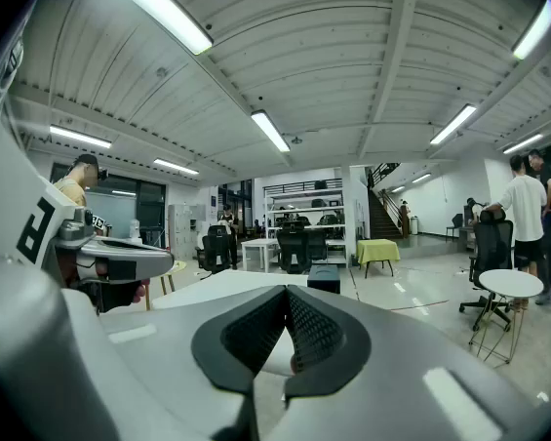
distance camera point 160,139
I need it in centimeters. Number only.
234.5
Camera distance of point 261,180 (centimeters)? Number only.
592.2
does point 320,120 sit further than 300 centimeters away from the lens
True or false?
False.
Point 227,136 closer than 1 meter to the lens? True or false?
False.
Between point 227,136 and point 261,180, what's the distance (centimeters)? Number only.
327.8
